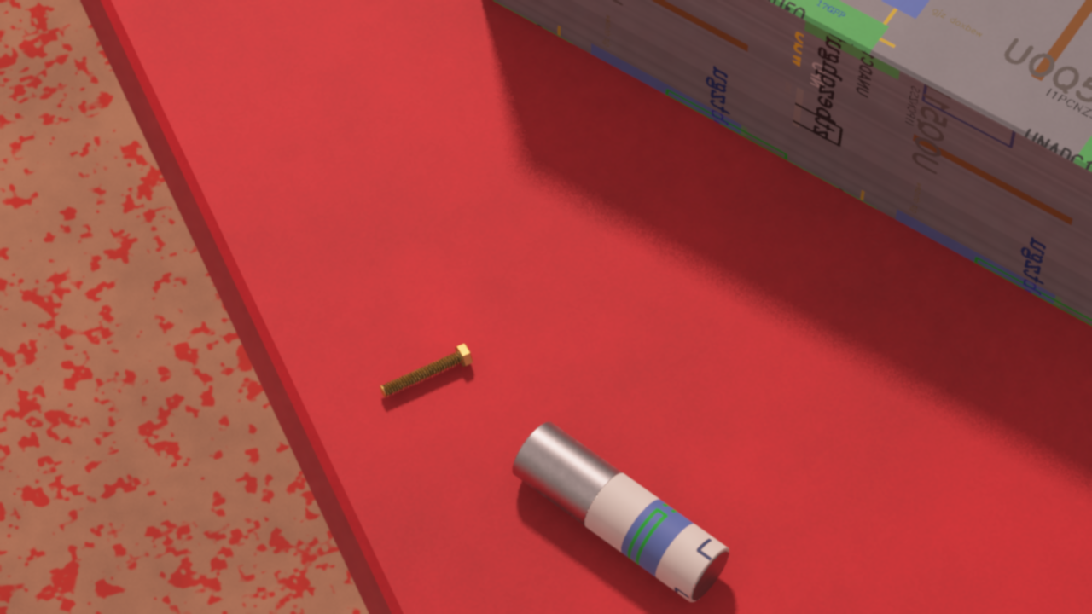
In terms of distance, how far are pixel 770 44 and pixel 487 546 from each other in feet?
0.427

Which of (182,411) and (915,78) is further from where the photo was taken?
(182,411)

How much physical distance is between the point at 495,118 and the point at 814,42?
8.8 cm

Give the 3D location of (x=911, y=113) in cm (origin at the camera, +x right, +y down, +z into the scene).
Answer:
(8.1, -4.3, 81.8)

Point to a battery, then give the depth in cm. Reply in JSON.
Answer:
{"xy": [620, 511], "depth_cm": 79.8}

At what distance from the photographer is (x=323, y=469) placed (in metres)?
0.820

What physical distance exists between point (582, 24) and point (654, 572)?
0.475 feet

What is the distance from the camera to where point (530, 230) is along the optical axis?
0.852 m

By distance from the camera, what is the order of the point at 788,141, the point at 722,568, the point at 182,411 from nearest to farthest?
the point at 722,568 < the point at 788,141 < the point at 182,411

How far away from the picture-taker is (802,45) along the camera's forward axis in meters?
0.823

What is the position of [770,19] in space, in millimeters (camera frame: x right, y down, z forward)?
(50, -64, 823)

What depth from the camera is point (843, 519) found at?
81.3 cm

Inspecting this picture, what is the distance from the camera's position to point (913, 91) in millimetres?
811

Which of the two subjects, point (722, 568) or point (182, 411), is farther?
point (182, 411)

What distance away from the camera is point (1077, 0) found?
32.21 inches

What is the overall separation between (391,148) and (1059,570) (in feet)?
0.606

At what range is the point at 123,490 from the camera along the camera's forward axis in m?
1.868

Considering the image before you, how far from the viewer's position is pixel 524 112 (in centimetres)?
86.9
